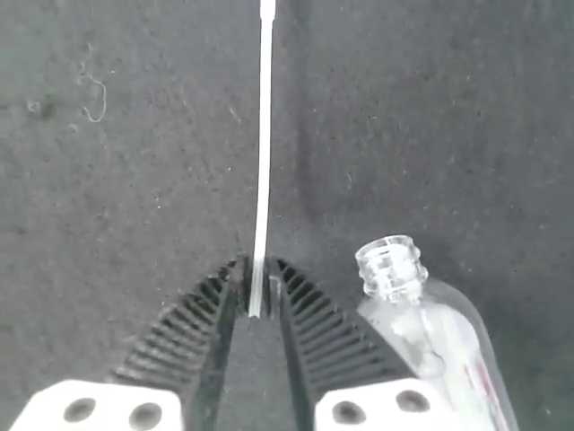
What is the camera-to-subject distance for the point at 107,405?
2.87 inches

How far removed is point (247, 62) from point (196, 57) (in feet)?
0.056

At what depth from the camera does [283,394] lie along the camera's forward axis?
0.520ft

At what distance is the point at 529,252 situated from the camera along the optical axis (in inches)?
5.60

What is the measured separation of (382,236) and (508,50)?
7.2cm

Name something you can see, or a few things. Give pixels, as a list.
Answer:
- uncapped clear bottle (398, 274)

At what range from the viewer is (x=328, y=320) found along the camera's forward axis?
101mm

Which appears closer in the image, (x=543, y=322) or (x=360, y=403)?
(x=360, y=403)

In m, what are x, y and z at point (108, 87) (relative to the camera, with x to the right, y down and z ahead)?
(-0.059, -0.042, 0.139)

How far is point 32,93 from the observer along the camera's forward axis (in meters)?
0.141

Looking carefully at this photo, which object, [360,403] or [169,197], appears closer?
[360,403]

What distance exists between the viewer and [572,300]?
0.145 m

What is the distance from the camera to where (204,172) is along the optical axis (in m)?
0.142

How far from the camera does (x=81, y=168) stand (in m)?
0.145

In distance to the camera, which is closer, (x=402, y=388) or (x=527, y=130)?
(x=402, y=388)

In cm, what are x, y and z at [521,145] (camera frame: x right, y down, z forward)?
(8.0, -2.1, 13.6)

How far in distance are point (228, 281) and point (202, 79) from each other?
6.9 cm

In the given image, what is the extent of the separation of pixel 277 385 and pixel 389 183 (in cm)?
8.8
